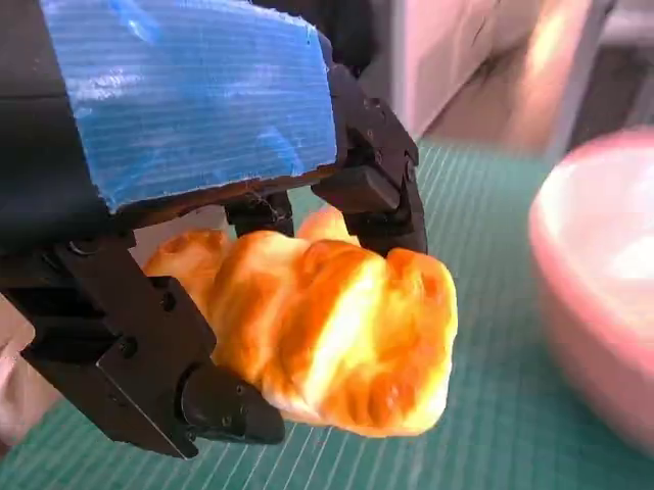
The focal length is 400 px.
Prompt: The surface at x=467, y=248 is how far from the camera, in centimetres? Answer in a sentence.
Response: In camera coordinates, the surface at x=467, y=248 has a depth of 31.5 cm.

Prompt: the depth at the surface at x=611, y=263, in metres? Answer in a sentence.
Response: From the lens, the surface at x=611, y=263 is about 0.249 m away.

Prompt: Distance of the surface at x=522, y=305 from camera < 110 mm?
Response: no

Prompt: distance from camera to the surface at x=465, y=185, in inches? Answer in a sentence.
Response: The depth of the surface at x=465, y=185 is 14.9 in.

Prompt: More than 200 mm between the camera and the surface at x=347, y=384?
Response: no

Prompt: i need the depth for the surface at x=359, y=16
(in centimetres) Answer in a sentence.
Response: The surface at x=359, y=16 sits 110.5 cm from the camera.

